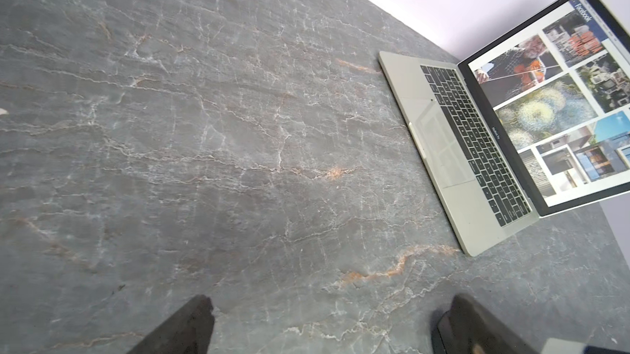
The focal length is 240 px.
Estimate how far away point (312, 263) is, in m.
0.219
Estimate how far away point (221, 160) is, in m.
0.219
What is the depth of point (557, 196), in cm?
39.7
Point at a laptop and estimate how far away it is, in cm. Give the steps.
Location: (446, 154)
Endpoints: (508, 32), (577, 206)
Size in pixels = sqrt((577 - 508)^2 + (206 - 32)^2) = 187 px
Real size: about 30.3 cm
Depth = focal length * real size / size in pixels = 240 * 30.3 / 187 = 38.9 cm
